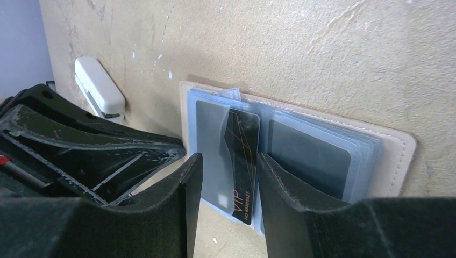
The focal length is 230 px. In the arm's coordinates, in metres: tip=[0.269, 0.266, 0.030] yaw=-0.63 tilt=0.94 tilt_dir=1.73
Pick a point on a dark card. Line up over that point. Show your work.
Dark card: pixel (242, 124)
Where the gripper would land: (238, 153)
Offset right in the picture ≈ 0.004 m
Offset up in the picture ≈ 0.020 m
Picture right, in the arm's axes = (cos(yaw), sin(yaw)) = (cos(-0.63), sin(-0.63)) = (0.808, -0.589)
Picture up, in the arm's axes = (-sin(yaw), cos(yaw)) = (0.589, 0.808)
Move = offset right · picture right + offset up · picture up = 0.004 · (0.808, -0.589) + 0.020 · (0.589, 0.808) = (0.015, 0.014) m
Target = tip + move = (0.269, 0.266) + (0.015, 0.014) = (0.284, 0.280) m
Length of the move = √(0.015² + 0.014²) = 0.021 m
Lined up before the move (within 0.02 m)? 0.021 ≥ 0.02, so no
